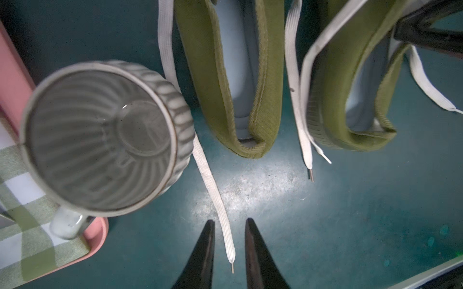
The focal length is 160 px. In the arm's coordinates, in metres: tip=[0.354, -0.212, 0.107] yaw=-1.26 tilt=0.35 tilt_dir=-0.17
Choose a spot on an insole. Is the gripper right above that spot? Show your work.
Insole: at (235, 12)
Going straight down, the gripper lands at: (215, 172)
Gap right in the picture: about 0.022 m
Gap up in the picture: about 0.156 m
Picture right, in the arm's axes = (cos(yaw), sin(yaw)) = (cos(-1.26), sin(-1.26)) = (0.306, -0.952)
Picture up, in the arm's axes = (-sin(yaw), cos(yaw)) = (0.952, 0.306)
Move = gap right * picture right + gap up * picture up = 0.022 * (0.306, -0.952) + 0.156 * (0.952, 0.306) = (0.155, 0.027) m
New position = tip + move = (0.354, -0.212) + (0.155, 0.027) = (0.509, -0.185) m
Distance to move = sqrt(0.155^2 + 0.027^2) = 0.157 m
Lined up (within 0.02 m)? 0.157 >= 0.02, so no
